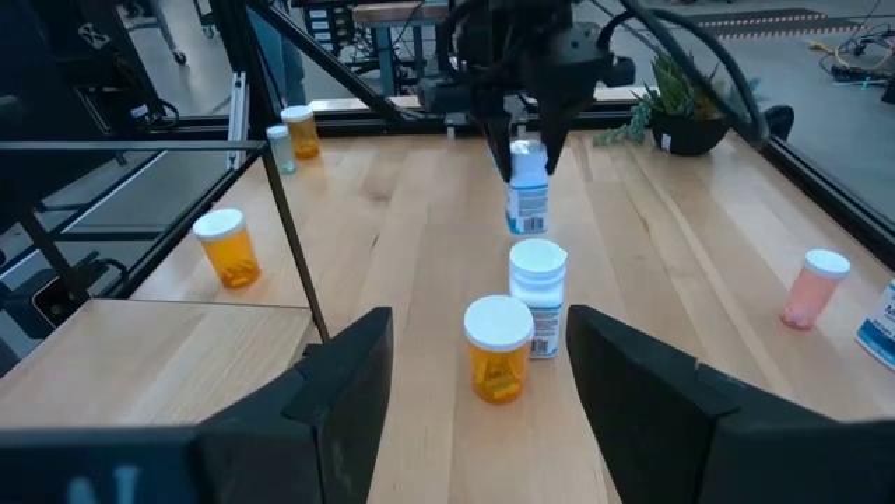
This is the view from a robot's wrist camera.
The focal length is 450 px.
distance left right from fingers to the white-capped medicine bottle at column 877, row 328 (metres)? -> My estimate is 0.299 metres to the right.
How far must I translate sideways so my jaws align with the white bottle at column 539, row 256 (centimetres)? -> 5.3 centimetres to the right.
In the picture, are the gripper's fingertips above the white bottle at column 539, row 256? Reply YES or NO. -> NO.
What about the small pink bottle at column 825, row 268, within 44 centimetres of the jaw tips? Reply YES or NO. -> YES
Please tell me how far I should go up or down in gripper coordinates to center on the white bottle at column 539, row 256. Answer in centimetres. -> For the arm to point straight at the white bottle at column 539, row 256, its up/down shift in the gripper's frame is 5.9 centimetres down.
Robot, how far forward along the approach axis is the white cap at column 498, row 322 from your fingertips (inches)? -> Roughly 6.4 inches.
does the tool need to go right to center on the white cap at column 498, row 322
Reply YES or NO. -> YES
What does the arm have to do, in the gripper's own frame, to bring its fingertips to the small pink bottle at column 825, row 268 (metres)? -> Shift 0.261 metres to the right, 0.068 metres down and 0.202 metres forward.
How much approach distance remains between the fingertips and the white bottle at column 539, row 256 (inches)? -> About 7.9 inches.
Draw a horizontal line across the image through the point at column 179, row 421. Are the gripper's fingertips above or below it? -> The gripper's fingertips appear above the point at column 179, row 421 in the image.
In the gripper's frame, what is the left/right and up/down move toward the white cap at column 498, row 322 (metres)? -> To center the white cap at column 498, row 322 on the tool axis, the gripper moves 0.022 metres to the right and 0.090 metres down.
